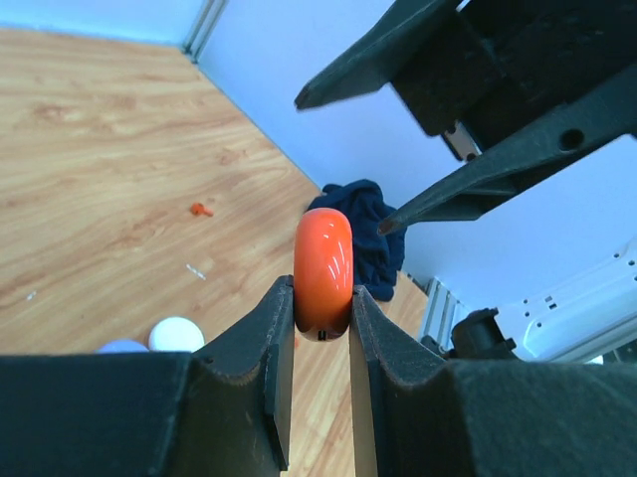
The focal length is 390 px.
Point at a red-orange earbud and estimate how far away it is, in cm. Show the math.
Location: (323, 255)
Edges: (323, 208), (323, 340)
Size in the image = 340 − 208 = 132 px
Actual size ≈ 4.5 cm
Depth = focal length × actual size ÷ size in the image = 390 × 4.5 ÷ 132 = 13.3 cm
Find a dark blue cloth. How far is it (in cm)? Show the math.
Location: (379, 255)
Edges: (336, 185), (395, 279)
Size in the image = √((395 − 336)² + (279 − 185)²) = 111 px
Actual size ≈ 19.0 cm
Depth = focal length × actual size ÷ size in the image = 390 × 19.0 ÷ 111 = 66.8 cm
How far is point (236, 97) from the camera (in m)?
0.86
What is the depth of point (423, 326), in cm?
68.1
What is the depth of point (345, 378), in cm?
47.9
